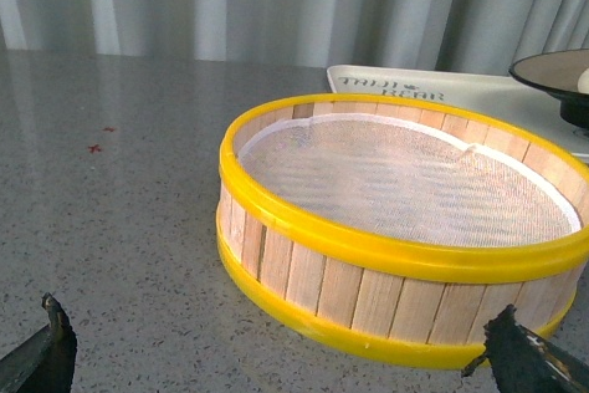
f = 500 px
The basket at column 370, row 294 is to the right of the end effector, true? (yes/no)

Yes.

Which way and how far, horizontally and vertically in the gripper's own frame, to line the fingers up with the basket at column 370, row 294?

Right: 5.3 cm, down: 6.7 cm.

